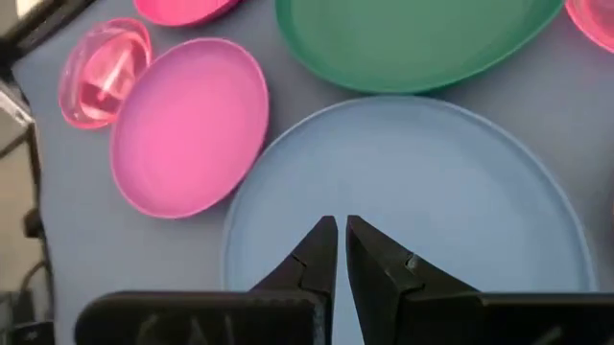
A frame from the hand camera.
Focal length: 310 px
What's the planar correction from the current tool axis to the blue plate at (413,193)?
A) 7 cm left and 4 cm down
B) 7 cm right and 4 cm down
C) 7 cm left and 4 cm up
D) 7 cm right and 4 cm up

B

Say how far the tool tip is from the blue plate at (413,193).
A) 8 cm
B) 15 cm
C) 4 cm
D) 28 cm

B

